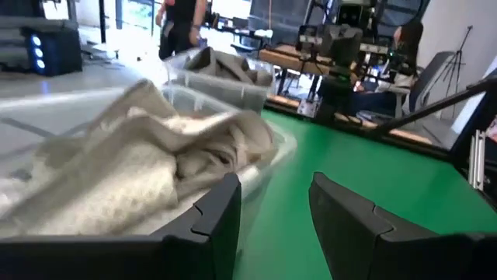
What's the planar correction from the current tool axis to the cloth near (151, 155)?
Left by 9.0 cm; down by 2.3 cm
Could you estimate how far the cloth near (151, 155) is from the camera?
Approximately 19.9 cm
